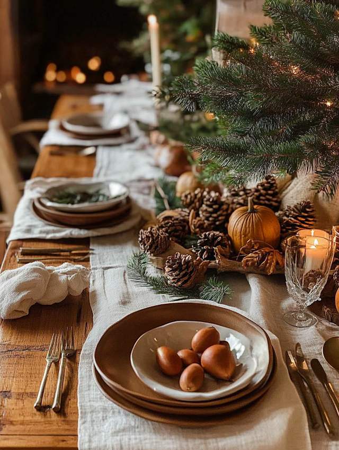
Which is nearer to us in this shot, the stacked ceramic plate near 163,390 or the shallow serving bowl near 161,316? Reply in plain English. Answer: Comparing how far the stacked ceramic plate near 163,390 and the shallow serving bowl near 161,316 are from the camera, the nearer is the stacked ceramic plate.
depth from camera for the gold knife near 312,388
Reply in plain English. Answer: The camera sees the gold knife near 312,388 at a depth of 1.16 m.
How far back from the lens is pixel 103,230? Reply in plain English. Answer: Pixel 103,230 sits 1.68 m from the camera.
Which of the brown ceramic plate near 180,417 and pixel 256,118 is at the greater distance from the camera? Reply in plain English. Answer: In this photo, of the brown ceramic plate near 180,417 and pixel 256,118, the more distant one is pixel 256,118.
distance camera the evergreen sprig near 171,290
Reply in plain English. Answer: The distance between the camera and the evergreen sprig near 171,290 comes out to 1.40 m.
